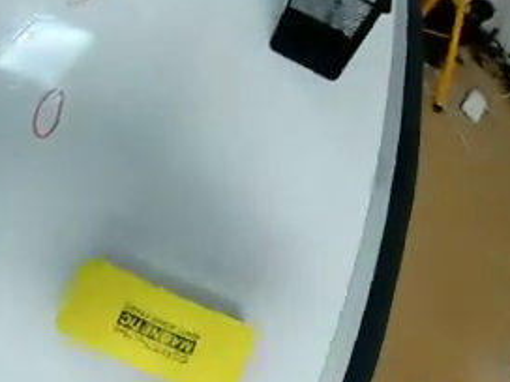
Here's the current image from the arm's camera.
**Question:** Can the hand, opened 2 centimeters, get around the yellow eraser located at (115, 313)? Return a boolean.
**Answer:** false

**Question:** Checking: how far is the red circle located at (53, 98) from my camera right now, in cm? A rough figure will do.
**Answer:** 28

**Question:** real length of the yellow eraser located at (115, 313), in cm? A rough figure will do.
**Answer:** 11

